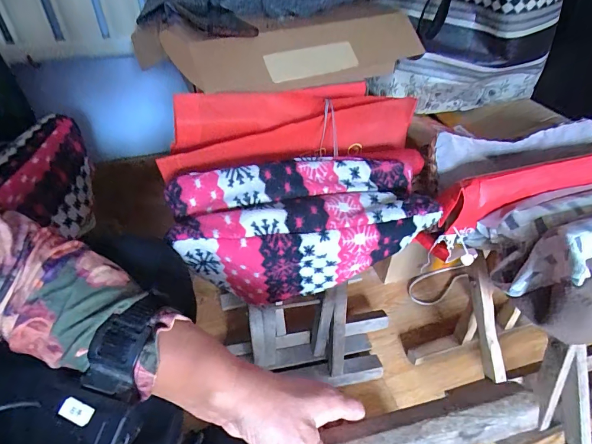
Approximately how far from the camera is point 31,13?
0.681 metres

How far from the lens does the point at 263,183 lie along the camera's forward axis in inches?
17.34

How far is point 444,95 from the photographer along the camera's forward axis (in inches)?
28.95

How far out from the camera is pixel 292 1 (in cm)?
61.7

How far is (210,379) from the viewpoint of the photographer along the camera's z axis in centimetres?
25.5

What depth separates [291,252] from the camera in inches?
16.08

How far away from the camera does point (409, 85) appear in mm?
693

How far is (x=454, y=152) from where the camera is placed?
0.531 meters

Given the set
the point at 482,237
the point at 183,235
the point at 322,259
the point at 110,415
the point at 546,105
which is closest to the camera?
the point at 110,415

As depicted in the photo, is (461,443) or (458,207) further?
(458,207)

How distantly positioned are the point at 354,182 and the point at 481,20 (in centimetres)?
43.9

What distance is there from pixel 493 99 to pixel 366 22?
0.360m

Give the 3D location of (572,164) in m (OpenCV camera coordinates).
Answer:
(0.380, -0.079, 0.502)

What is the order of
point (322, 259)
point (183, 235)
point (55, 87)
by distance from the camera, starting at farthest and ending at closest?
point (55, 87)
point (322, 259)
point (183, 235)

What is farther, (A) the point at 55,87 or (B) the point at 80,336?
(A) the point at 55,87

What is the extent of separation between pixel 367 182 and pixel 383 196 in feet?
0.111

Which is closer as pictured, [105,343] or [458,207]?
[105,343]

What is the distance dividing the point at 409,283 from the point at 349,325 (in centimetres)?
21.0

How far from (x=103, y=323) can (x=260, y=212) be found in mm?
198

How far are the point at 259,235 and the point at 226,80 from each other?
1.075 feet

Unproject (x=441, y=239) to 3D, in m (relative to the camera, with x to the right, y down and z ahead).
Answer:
(0.199, 0.024, 0.500)

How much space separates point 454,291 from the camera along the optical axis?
0.824 m

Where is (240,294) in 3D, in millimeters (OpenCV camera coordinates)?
(-73, 96, 478)
